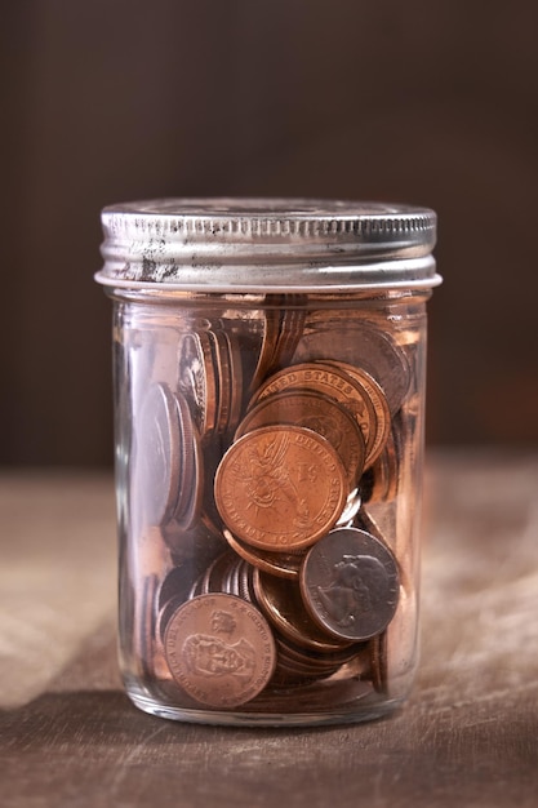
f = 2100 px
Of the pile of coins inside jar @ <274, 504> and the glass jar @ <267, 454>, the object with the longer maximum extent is the glass jar.
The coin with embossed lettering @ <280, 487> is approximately 0.027 m in width.
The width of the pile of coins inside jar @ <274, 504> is 0.051 m.
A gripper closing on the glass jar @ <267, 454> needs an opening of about 0.062 m.
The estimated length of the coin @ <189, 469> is 0.028 m.
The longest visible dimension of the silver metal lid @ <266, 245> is 0.067 m.
